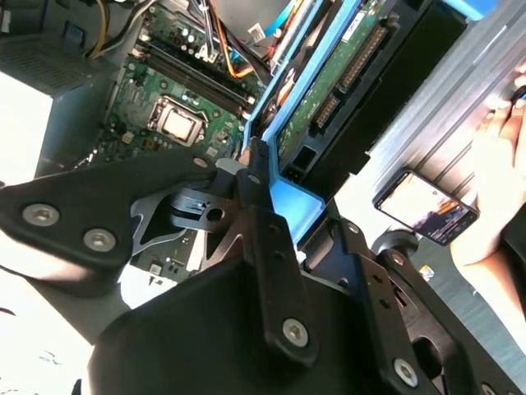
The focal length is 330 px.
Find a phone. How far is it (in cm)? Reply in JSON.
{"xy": [409, 199], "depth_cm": 49.3}
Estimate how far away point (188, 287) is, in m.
0.070
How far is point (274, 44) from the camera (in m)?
0.335
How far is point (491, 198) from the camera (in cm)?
47.4
